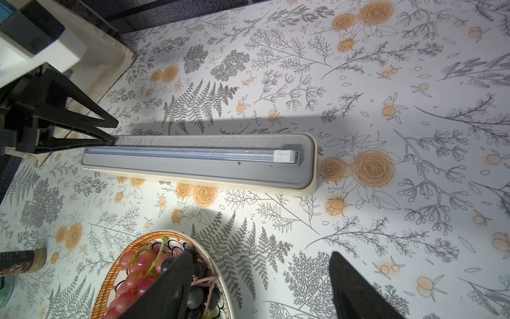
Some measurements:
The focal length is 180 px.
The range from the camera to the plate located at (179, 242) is 0.214 m.
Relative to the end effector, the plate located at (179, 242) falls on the left.
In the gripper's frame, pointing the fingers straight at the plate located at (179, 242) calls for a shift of 0.095 m to the left and 0.089 m down.
